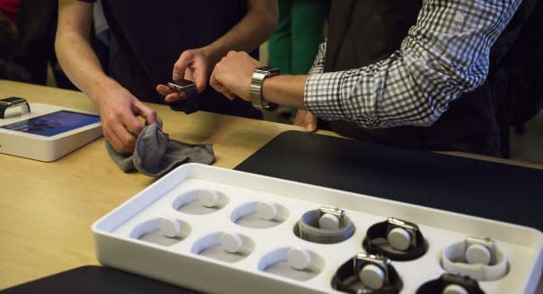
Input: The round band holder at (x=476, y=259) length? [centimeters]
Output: 8 cm.
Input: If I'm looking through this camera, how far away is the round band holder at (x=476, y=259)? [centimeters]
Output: 114 cm.
